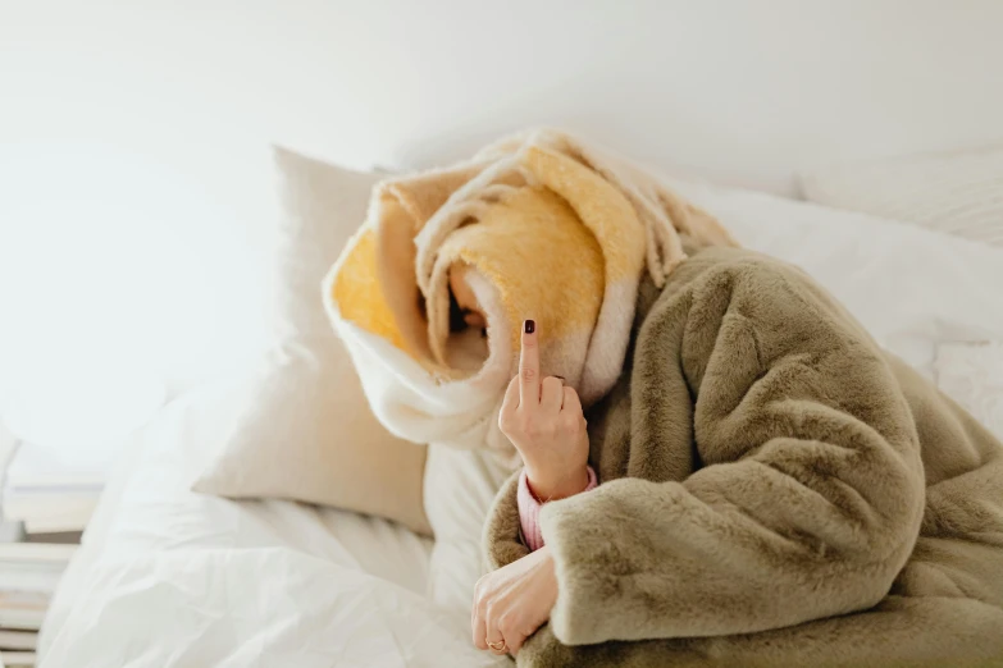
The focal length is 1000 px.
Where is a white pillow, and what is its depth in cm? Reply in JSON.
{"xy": [315, 376], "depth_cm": 120.3}
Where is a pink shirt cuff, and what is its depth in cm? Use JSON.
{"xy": [534, 508], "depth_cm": 91.8}
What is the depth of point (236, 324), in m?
1.567
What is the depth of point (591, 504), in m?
0.789
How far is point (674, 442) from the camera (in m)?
0.888
